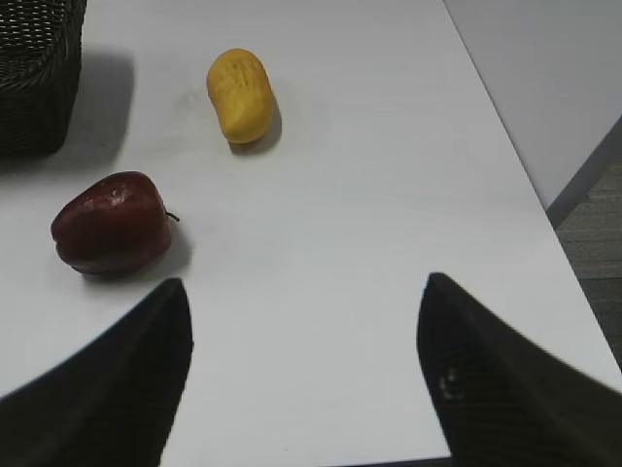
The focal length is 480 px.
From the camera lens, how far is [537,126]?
1.425 ft

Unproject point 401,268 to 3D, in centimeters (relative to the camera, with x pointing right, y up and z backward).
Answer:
(7.1, -4.2, -38.0)

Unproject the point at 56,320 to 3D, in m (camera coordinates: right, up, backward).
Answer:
(-0.189, -0.077, -0.355)

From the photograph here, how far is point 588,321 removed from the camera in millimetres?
353

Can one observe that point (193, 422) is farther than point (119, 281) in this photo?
No

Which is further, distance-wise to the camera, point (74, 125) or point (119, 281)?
point (74, 125)

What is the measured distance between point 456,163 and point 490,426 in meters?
0.391

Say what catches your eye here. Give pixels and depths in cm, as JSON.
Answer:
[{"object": "red apple", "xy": [110, 224], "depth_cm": 33.4}, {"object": "orange-yellow oblong fruit", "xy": [240, 93], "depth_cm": 44.1}, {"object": "basket", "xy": [38, 77], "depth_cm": 36.8}]

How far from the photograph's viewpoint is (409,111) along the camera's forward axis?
498mm

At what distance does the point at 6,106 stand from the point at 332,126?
282 millimetres

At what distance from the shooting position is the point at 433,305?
0.110 metres

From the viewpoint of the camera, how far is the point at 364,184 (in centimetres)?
43.5

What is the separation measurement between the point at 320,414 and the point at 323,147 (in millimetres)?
250

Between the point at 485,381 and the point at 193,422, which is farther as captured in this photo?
the point at 193,422

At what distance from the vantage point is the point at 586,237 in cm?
136.2

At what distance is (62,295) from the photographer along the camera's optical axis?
0.367 metres

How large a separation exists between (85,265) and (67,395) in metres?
0.303

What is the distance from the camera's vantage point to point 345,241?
0.396 m
